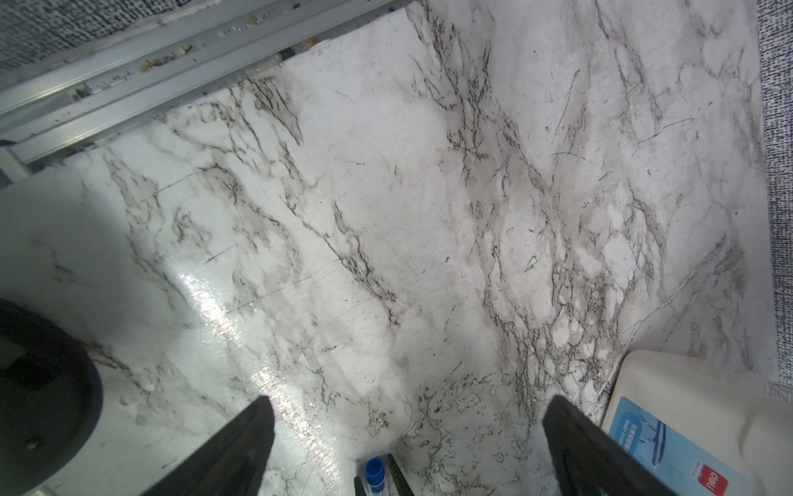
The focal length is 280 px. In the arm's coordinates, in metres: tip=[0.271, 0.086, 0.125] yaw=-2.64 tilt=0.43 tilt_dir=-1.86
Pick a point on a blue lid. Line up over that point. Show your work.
Blue lid: at (376, 470)
Where the gripper would land: (354, 299)
Offset right in the picture ~ 0.011 m
Offset up in the picture ~ -0.135 m
Picture right, in the arm's axes = (cos(yaw), sin(yaw)) = (cos(-2.64), sin(-2.64)) = (-0.877, -0.481)
Picture up, in the arm's axes = (-sin(yaw), cos(yaw)) = (0.481, -0.877)
Move = offset right * picture right + offset up * picture up = 0.011 * (-0.877, -0.481) + (-0.135) * (0.481, -0.877) = (-0.075, 0.113) m
Goal = tip + move = (0.271, 0.086) + (-0.075, 0.113) = (0.196, 0.199) m
Distance to move = sqrt((-0.075)**2 + 0.113**2) = 0.136 m
Lined up before the move (within 0.02 m)? 0.136 >= 0.02, so no
